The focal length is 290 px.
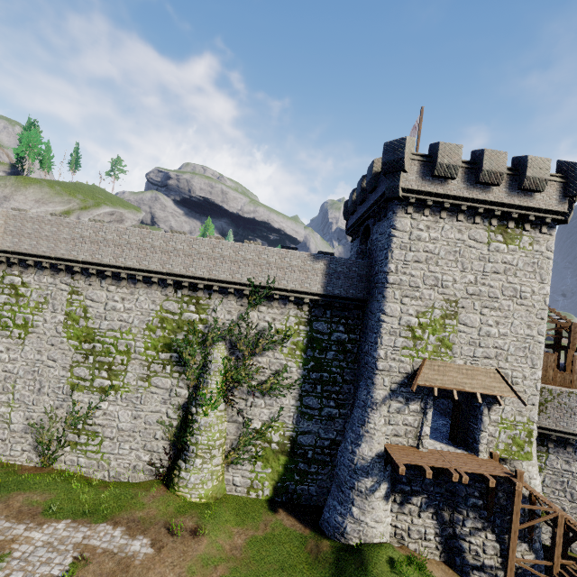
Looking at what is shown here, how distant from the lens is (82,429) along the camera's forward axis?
18.6 m

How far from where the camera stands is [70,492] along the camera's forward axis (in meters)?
16.4

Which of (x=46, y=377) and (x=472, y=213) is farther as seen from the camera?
(x=46, y=377)

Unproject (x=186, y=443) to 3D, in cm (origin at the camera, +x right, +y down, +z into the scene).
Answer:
(-642, 970, 1809)

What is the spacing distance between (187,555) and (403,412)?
517 inches

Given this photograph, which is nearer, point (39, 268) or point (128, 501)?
point (128, 501)

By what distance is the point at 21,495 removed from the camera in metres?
15.6

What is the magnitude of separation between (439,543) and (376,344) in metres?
11.4

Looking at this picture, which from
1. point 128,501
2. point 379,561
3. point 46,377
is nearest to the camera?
point 379,561

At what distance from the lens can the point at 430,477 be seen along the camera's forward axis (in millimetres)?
14078

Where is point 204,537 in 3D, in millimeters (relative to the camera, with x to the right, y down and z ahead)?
(-4438, 13123, 15188)

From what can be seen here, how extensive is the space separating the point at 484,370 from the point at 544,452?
834 cm

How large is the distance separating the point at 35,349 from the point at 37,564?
1155cm

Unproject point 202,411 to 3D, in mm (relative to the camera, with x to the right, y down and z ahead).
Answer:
(-5377, 7685, 18016)

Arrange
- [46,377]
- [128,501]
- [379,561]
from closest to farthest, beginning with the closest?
1. [379,561]
2. [128,501]
3. [46,377]

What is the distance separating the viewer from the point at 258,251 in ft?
61.9

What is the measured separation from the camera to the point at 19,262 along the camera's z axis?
18.8m

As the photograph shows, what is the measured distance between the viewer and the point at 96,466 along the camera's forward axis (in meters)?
18.5

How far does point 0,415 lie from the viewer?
1845 cm

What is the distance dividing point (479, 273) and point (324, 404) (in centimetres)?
1243

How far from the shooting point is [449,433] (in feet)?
58.0

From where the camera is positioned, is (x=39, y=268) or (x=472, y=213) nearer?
(x=472, y=213)

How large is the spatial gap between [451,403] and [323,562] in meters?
13.5
